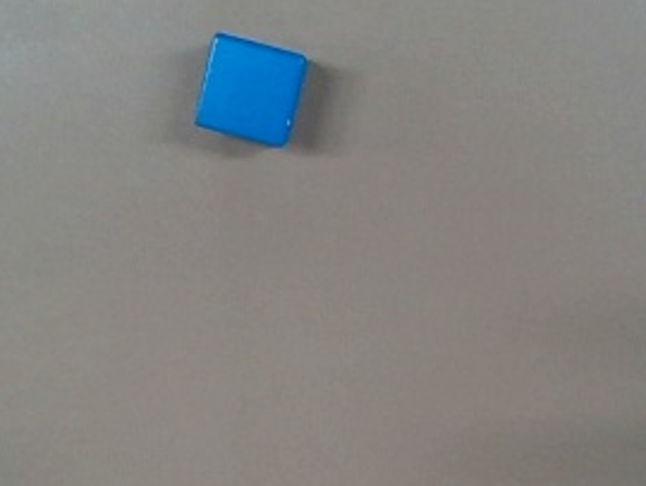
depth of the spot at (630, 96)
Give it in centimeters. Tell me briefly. Roughly 54 cm.
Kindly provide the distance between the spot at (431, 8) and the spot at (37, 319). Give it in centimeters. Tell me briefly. They're about 30 cm apart.
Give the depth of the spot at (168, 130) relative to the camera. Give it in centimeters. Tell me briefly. I'd estimate 55 cm.
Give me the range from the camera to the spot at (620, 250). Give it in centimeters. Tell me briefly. It's 55 cm away.
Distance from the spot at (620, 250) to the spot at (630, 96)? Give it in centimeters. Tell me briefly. Close to 9 cm.
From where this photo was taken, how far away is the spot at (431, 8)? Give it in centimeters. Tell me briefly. 53 cm or so.
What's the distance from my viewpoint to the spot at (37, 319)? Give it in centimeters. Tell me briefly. It's roughly 57 cm from the lens.
